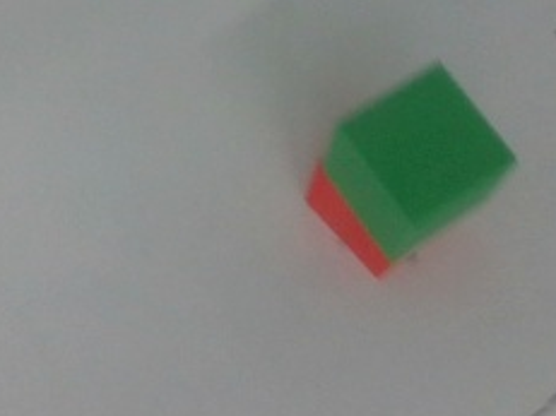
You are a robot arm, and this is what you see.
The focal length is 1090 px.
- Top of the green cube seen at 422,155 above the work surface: 10.7 cm.
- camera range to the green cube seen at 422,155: 40.2 cm.
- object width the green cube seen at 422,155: 6.3 cm.
